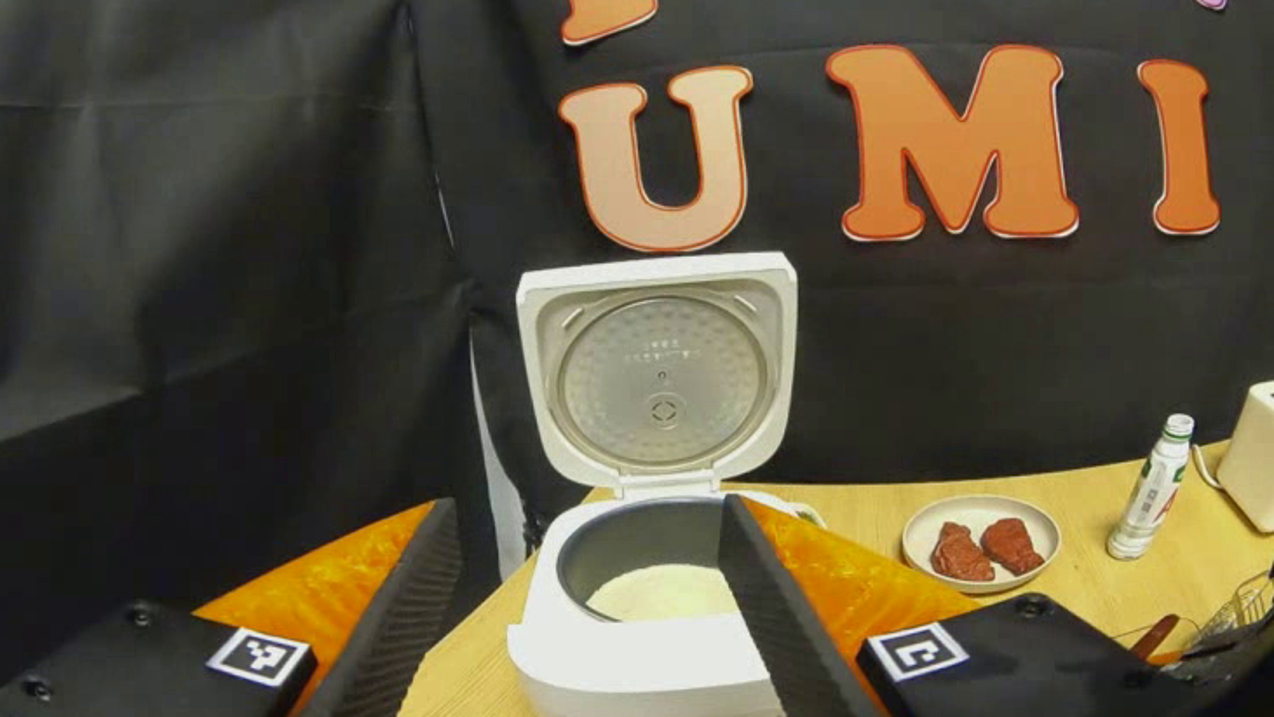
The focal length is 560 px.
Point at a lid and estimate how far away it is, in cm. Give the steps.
Location: (654, 334)
Endpoints: (530, 384), (789, 368)
Apparent size = √((789 − 530)² + (384 − 368)²) = 259 px
True size ≈ 23.1 cm
Distance = focal length × true size / apparent size = 560 × 23.1 / 259 = 49.9 cm
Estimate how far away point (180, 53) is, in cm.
57.0
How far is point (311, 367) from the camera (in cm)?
75.3
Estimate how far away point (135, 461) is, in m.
0.475
